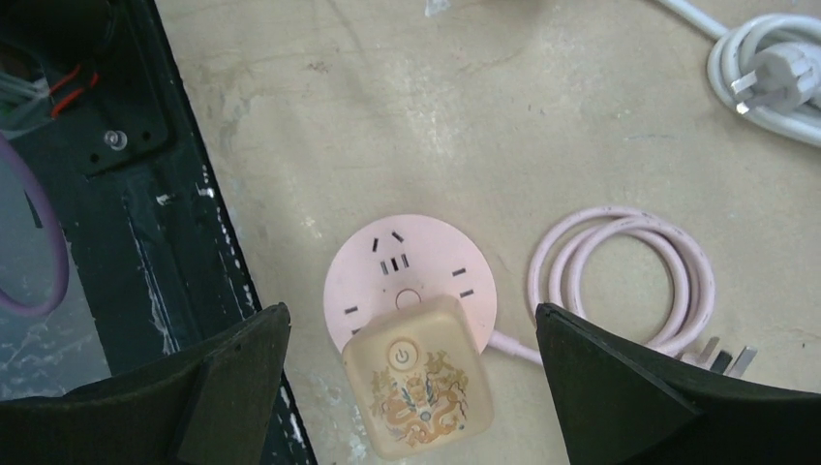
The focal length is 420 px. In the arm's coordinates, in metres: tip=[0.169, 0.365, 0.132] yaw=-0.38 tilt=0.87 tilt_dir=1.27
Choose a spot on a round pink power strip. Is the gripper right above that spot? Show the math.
Round pink power strip: at (409, 261)
Going straight down, the gripper lands at: (428, 294)
Offset right in the picture ≈ -0.012 m
Offset up in the picture ≈ 0.018 m
Picture right, in the arm's axes = (cos(yaw), sin(yaw)) = (cos(-0.38), sin(-0.38)) = (0.929, -0.371)
Picture up, in the arm's axes = (-sin(yaw), cos(yaw)) = (0.371, 0.929)
Move = offset right × picture right + offset up × picture up = -0.012 × (0.929, -0.371) + 0.018 × (0.371, 0.929) = (-0.004, 0.021) m
Goal = tip + move = (0.169, 0.365) + (-0.004, 0.021) = (0.165, 0.386) m
Length of the move = √((-0.004)² + 0.021²) = 0.021 m
Lined up (within 0.02 m)? 0.021 ≥ 0.02, so no
